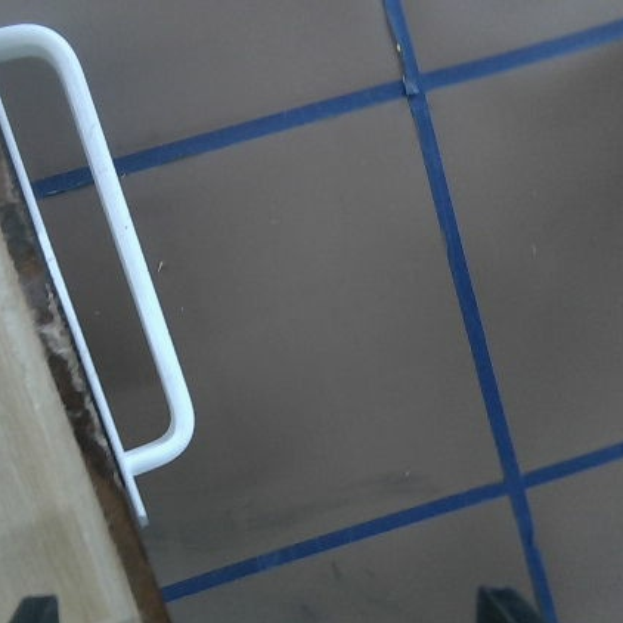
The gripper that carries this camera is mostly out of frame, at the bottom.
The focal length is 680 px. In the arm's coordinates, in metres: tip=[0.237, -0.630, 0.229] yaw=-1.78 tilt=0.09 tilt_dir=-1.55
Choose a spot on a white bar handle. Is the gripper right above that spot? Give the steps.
White bar handle: at (18, 40)
Going straight down, the gripper lands at: (201, 426)
Offset right in the picture ≈ -0.071 m
Offset up in the picture ≈ 0.164 m
Picture right, in the arm's axes = (cos(yaw), sin(yaw)) = (cos(-1.78), sin(-1.78)) = (-0.208, -0.978)
Picture up, in the arm's axes = (-sin(yaw), cos(yaw)) = (0.978, -0.208)
Move = offset right × picture right + offset up × picture up = -0.071 × (-0.208, -0.978) + 0.164 × (0.978, -0.208) = (0.175, 0.035) m
New position = tip + move = (0.237, -0.630) + (0.175, 0.035) = (0.412, -0.595) m
Length of the move = √(0.175² + 0.035²) = 0.178 m
Lined up (within 0.02 m)? 0.178 ≥ 0.02, so no
